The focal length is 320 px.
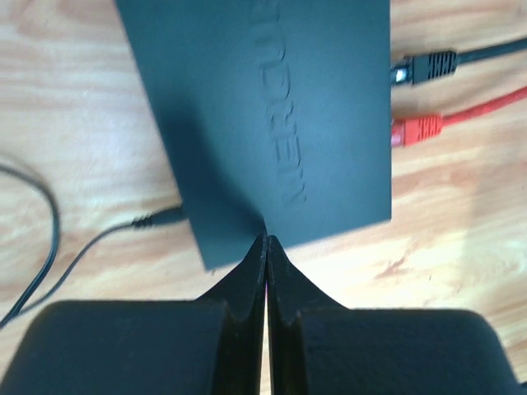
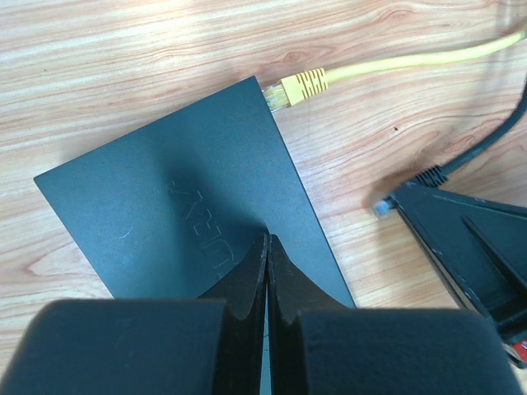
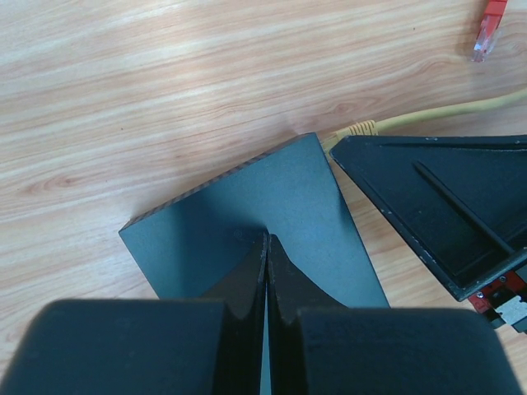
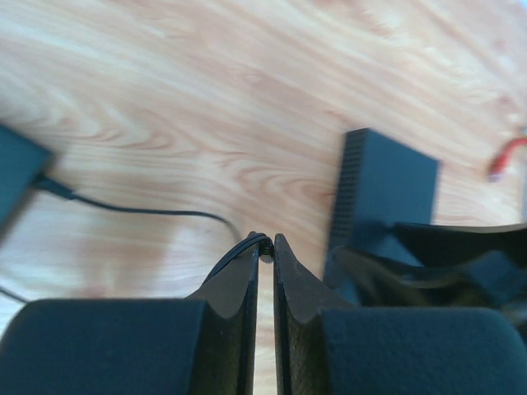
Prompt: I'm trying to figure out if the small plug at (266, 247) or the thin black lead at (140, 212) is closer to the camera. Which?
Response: The small plug.

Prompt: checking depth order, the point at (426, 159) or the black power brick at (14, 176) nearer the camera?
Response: The black power brick at (14, 176).

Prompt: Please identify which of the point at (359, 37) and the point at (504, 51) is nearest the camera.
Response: The point at (359, 37).

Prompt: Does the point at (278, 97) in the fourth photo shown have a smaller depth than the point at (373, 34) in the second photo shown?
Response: No.

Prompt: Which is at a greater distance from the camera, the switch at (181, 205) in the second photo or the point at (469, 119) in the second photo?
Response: The point at (469, 119) in the second photo.

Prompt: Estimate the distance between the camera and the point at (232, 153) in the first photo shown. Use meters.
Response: Roughly 0.130 metres.

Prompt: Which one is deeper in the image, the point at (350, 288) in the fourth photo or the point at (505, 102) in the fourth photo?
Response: The point at (505, 102) in the fourth photo.

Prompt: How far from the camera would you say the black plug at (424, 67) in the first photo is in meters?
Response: Roughly 0.143 metres.

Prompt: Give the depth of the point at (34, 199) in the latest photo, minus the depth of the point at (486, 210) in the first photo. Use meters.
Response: -0.053 metres.

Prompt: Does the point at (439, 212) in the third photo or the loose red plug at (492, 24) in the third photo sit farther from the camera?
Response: The loose red plug at (492, 24) in the third photo.

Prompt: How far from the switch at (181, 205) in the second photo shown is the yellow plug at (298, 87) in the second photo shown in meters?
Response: Roughly 0.076 metres.

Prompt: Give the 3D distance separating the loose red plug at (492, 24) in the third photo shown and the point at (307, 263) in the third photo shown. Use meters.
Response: Roughly 0.166 metres.

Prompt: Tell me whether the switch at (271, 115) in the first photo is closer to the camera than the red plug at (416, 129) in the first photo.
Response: Yes.

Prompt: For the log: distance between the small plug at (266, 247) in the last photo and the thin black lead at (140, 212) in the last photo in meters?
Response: Roughly 0.095 metres.

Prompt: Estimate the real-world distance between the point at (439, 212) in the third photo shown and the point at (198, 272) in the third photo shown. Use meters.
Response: Roughly 0.105 metres.

